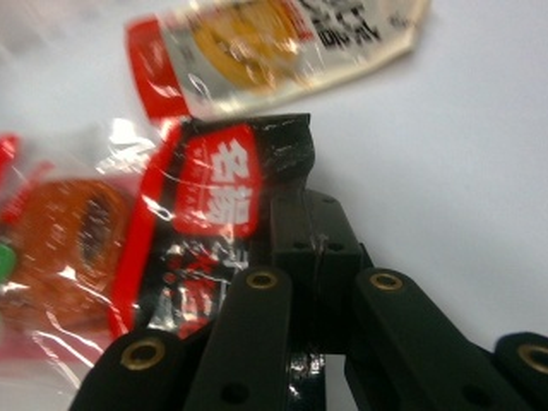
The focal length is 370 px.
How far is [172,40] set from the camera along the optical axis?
187mm

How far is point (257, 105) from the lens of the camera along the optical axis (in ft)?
0.585

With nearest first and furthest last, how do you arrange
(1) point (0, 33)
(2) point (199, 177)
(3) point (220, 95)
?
(2) point (199, 177) → (3) point (220, 95) → (1) point (0, 33)

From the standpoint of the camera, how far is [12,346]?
0.380ft

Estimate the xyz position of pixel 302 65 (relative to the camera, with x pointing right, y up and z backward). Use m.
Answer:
(0.014, 0.068, -0.181)

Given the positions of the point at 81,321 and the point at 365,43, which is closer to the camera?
the point at 81,321

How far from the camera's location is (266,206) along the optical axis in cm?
11.1

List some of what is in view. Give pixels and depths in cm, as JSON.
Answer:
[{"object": "black packet", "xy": [220, 197], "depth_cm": 11.6}]

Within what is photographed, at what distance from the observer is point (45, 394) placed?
0.125 meters

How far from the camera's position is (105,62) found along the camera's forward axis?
0.210m

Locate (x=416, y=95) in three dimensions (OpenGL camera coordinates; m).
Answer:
(0.070, 0.054, -0.183)

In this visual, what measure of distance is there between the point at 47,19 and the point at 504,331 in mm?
278

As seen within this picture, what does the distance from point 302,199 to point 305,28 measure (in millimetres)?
118

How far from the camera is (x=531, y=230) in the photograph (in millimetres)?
146

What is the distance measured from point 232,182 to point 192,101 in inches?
2.88

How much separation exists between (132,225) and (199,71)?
0.283ft

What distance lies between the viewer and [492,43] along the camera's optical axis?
0.197m

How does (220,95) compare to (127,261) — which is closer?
(127,261)
